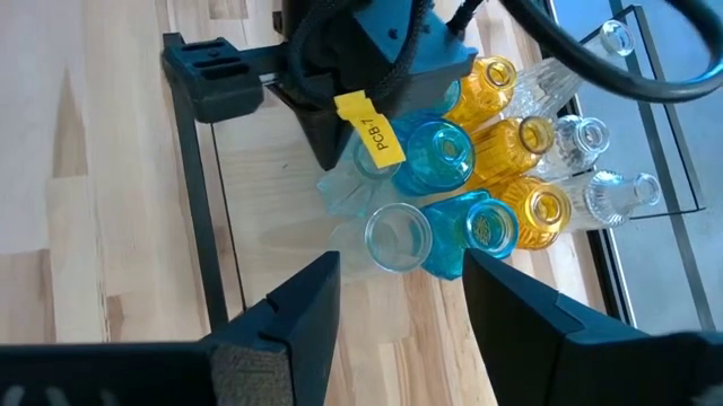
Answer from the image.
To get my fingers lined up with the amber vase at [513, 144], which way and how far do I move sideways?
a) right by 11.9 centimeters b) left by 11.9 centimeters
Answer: a)
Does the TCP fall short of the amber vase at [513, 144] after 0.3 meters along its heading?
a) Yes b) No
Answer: b)
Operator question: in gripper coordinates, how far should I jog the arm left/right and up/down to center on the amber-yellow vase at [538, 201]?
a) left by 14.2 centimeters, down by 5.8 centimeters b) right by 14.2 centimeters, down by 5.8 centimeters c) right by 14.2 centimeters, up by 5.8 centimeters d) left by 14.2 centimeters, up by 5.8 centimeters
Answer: b)
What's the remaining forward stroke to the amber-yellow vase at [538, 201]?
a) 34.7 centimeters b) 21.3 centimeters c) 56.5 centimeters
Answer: b)
